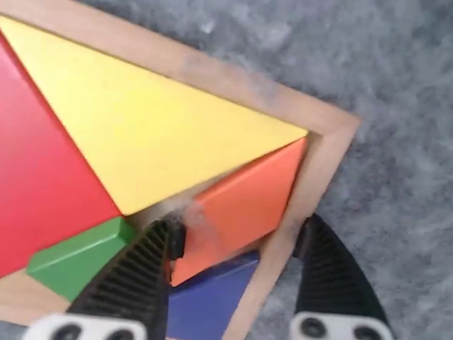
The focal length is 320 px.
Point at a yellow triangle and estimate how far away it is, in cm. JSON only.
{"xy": [154, 136], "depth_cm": 10.6}
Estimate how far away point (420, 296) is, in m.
0.14
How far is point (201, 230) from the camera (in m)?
0.12
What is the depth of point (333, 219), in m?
0.12
